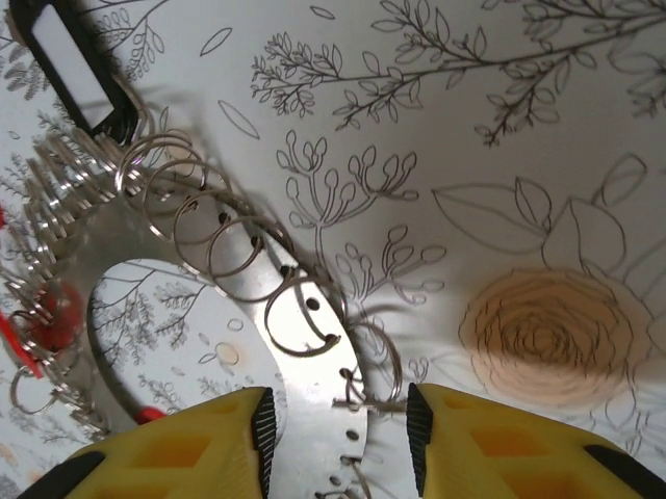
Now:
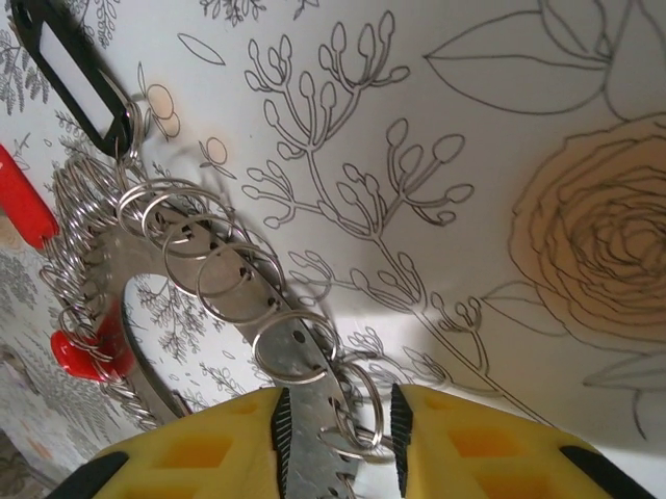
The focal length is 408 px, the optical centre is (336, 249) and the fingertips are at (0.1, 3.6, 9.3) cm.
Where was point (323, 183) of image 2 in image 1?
[323, 252]
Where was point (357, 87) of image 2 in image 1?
[374, 194]
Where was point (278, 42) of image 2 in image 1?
[316, 140]
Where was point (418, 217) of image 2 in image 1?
[397, 295]
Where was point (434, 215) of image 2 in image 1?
[410, 296]
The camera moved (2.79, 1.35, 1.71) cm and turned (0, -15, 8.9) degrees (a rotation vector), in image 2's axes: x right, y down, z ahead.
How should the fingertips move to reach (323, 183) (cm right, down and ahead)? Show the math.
Same point in image 1: (323, 252)
Lens distortion: small
With the camera's turn undone = (323, 252) rotated by (0, 15, -8.9) degrees = (432, 246)
Parallax in x = 432 - 323 = 109 px
Pixels from centre = 432 - 336 = 96 px
Depth = (focal length * move right - pixels from centre * move ahead) / parallax = (408 * 2.79 - 96 * 1.71) / 109 = (1138.32 - 164.16) / 109 = 974.16 / 109 = 8.9 cm
Right of the camera = (x - centre x) * depth / focal length = (323 - 336) * 8.9 / 408 = -0.3 cm
Down from the camera = (y - centre y) * depth / focal length = (183 - 249) * 8.9 / 408 = -1.4 cm
From the fingertips = (right, down, depth) - fingertips = (-0.3, -1.4, 8.9) - (0.1, 3.6, 9.3) = (-0.4, -5.0, -0.4) cm
Would closing now pinch that exact spot? no
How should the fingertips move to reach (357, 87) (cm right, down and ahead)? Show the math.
Same point in image 1: (374, 194)
Lens distortion: small
With the camera's turn undone = (374, 194) rotated by (0, 15, -8.9) degrees = (477, 177)
Parallax in x = 477 - 357 = 120 px
Pixels from centre = 477 - 336 = 141 px
Depth = (focal length * move right - pixels from centre * move ahead) / parallax = (408 * 2.79 - 141 * 1.71) / 120 = (1138.32 - 241.11) / 120 = 897.21 / 120 = 7.5 cm
Right of the camera = (x - centre x) * depth / focal length = (357 - 336) * 7.5 / 408 = 0.4 cm
Down from the camera = (y - centre y) * depth / focal length = (87 - 249) * 7.5 / 408 = -3.0 cm
From the fingertips = (right, down, depth) - fingertips = (0.4, -3.0, 7.5) - (0.1, 3.6, 9.3) = (0.3, -6.6, -1.8) cm
Would closing now pinch that exact spot? no
